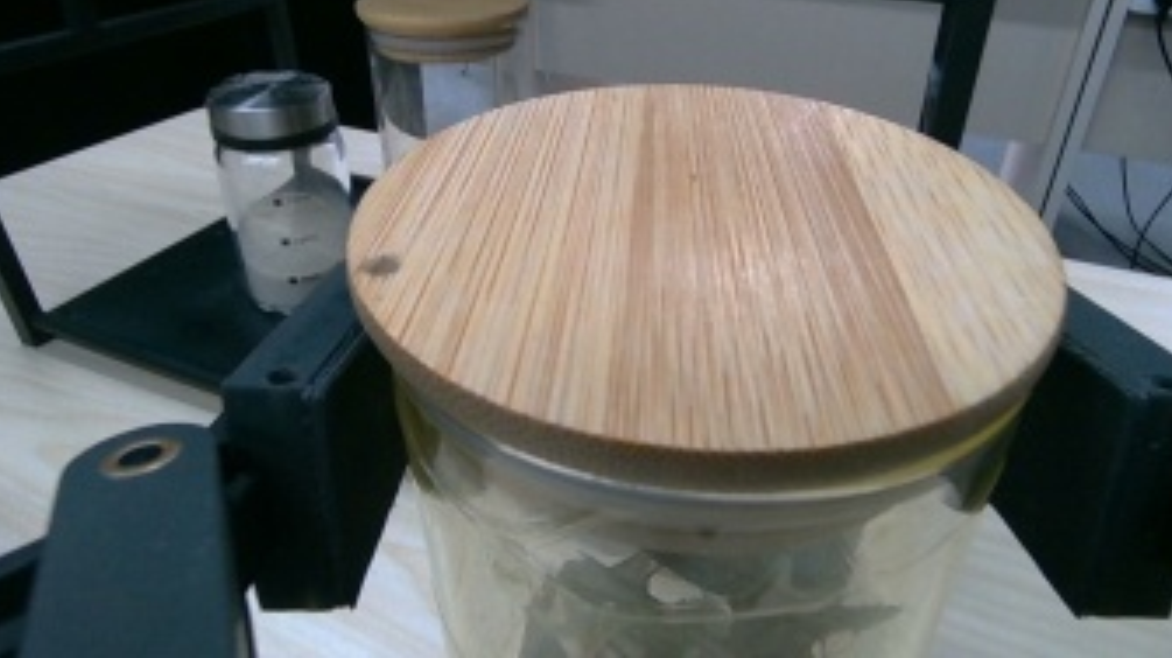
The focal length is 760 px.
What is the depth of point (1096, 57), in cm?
136.0
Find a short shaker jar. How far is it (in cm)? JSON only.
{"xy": [271, 110], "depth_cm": 33.2}
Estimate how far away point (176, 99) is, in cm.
132.4
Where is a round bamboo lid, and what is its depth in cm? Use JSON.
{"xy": [435, 22], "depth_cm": 27.5}
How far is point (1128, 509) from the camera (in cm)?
6.7
